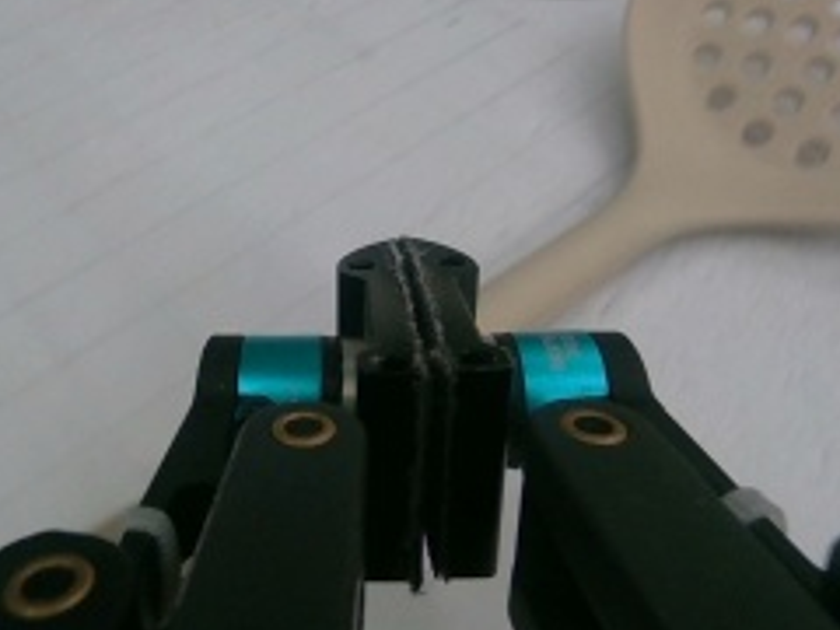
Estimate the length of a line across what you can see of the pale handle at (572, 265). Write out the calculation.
Physical size ≈ 1.5 cm
Edges: (554, 238), (589, 290)
Apparent size = √((589 − 554)² + (290 − 238)²) = 63 px
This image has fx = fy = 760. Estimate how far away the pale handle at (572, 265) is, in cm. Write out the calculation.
Distance from the camera = focal length × physical size / apparent size = 760 × 1.5 / 63 = 18.1 cm
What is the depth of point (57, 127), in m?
0.204
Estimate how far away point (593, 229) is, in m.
0.175
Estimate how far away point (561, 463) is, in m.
0.064
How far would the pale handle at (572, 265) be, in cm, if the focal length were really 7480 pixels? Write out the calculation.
Distance from the camera = focal length × physical size / apparent size = 7480 × 1.5 / 63 = 178.1 cm
